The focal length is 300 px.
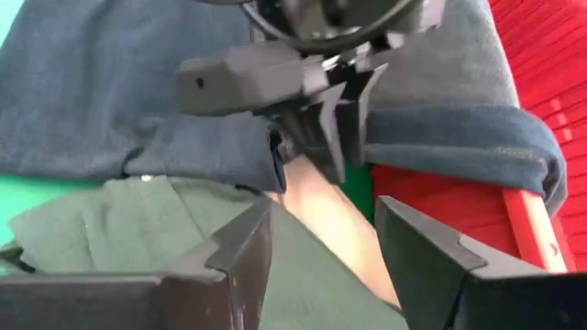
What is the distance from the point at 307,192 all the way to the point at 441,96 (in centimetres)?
14.3

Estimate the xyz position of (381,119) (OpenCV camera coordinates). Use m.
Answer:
(0.080, -0.043, 0.271)

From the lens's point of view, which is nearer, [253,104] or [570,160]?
[253,104]

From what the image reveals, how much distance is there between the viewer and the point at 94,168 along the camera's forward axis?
0.862 feet

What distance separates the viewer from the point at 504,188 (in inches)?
8.39

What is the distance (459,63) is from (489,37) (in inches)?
1.20

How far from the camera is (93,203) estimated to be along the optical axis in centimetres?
25.8

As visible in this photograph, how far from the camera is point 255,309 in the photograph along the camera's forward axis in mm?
81

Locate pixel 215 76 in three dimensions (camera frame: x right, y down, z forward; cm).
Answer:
(-3.4, -3.9, 12.9)

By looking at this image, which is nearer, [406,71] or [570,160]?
[406,71]

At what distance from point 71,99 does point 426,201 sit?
344 mm

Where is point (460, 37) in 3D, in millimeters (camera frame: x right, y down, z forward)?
(141, -109, 248)

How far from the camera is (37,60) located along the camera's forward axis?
26.4cm

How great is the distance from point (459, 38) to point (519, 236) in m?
0.164

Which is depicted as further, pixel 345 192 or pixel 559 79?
pixel 559 79

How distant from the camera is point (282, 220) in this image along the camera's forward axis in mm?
245

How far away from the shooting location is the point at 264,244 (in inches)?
3.39

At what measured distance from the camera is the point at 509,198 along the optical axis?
0.209 meters

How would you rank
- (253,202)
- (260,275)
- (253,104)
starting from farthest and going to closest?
1. (253,202)
2. (253,104)
3. (260,275)

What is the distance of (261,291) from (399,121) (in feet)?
0.704

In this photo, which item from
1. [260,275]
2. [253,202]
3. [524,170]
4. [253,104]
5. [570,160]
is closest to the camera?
[260,275]

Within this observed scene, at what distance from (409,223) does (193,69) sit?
4.31 inches

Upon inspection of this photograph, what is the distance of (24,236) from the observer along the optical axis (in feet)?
0.782
